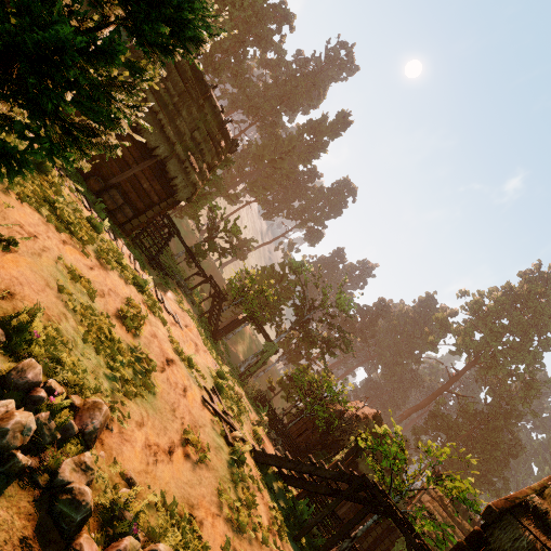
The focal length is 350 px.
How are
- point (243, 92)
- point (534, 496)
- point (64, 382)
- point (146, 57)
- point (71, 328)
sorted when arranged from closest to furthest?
point (146, 57) → point (64, 382) → point (71, 328) → point (534, 496) → point (243, 92)

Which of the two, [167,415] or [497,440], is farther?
[497,440]

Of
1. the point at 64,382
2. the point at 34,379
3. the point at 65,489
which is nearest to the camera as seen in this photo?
the point at 65,489

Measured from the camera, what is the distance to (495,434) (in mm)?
50727

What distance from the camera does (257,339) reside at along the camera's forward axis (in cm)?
5770

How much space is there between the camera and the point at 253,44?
49.2 metres

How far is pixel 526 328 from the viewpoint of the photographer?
56366 millimetres

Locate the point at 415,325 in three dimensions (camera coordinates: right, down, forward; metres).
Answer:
(27.13, 9.41, 67.38)

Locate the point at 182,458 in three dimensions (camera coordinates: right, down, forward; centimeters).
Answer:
(-166, 325, 645)

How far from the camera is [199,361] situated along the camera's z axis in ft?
42.1

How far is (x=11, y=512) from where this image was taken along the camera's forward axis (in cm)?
322

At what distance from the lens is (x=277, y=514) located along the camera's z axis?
26.5 ft

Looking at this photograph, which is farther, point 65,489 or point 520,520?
point 520,520

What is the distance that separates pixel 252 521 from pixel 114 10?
7.96 metres

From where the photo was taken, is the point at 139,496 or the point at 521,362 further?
the point at 521,362

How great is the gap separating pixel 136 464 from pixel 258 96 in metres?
58.0

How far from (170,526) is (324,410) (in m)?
18.0

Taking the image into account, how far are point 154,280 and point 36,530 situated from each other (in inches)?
500

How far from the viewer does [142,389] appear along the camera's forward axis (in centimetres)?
665

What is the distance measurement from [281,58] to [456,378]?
60.3m

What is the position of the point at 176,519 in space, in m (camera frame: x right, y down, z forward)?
(-1.40, 3.44, 5.17)

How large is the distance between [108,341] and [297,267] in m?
30.9

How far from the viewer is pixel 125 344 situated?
23.5 ft
